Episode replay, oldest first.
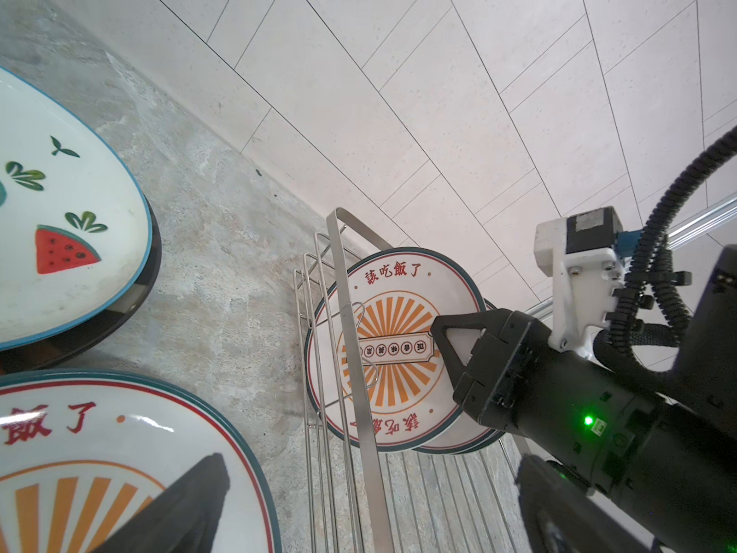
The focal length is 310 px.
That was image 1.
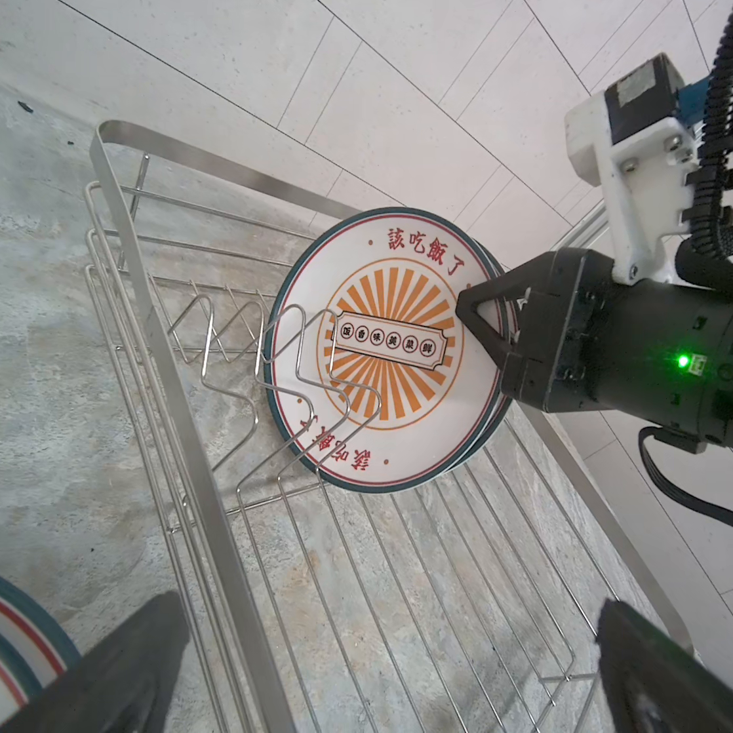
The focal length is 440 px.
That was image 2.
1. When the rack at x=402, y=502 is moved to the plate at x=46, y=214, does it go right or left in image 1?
left
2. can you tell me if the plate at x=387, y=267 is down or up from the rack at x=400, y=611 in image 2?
up
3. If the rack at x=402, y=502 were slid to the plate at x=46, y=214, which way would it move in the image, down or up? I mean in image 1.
up
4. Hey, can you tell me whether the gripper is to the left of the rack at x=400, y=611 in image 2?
yes
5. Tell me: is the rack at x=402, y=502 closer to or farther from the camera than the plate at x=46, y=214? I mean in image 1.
farther
